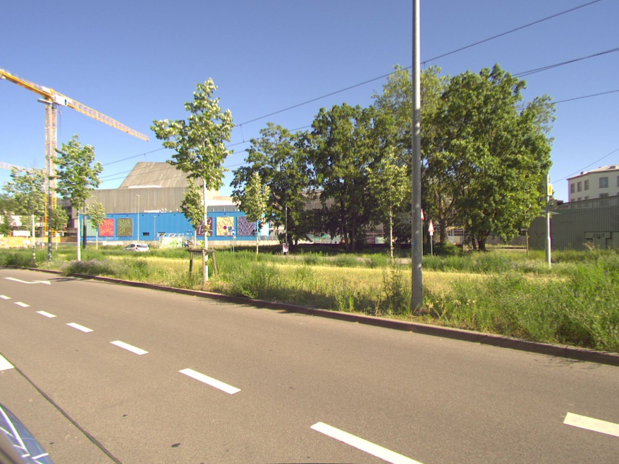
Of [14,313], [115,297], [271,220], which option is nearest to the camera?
[14,313]

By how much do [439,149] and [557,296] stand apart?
30850 mm

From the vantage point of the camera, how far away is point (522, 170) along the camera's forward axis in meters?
28.5

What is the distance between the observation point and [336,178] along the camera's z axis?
40.2 metres

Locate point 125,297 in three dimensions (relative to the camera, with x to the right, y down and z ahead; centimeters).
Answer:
(-470, 163, 997)

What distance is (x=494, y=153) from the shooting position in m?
32.8

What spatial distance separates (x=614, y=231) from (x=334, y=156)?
85.6 feet

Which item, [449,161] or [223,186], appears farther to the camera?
[449,161]

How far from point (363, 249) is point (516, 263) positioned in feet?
100

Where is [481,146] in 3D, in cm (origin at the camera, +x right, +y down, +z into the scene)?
(1413, -683, 3139)

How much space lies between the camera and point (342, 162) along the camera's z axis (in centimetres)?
3907

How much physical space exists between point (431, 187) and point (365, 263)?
31784 mm

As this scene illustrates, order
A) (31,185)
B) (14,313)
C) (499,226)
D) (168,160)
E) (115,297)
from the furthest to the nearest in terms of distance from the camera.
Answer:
1. (499,226)
2. (31,185)
3. (168,160)
4. (115,297)
5. (14,313)

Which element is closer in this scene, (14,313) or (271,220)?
(14,313)

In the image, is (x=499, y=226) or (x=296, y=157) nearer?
(x=499, y=226)

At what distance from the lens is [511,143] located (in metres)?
31.6

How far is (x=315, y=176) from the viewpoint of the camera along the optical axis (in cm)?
4890

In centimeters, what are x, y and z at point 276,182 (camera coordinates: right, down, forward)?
(-374, -548, 4384)

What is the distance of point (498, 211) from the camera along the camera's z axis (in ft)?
109

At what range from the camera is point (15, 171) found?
22.6 metres

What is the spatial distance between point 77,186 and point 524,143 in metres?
33.3

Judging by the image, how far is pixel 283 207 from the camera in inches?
1693

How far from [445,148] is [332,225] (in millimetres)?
14731
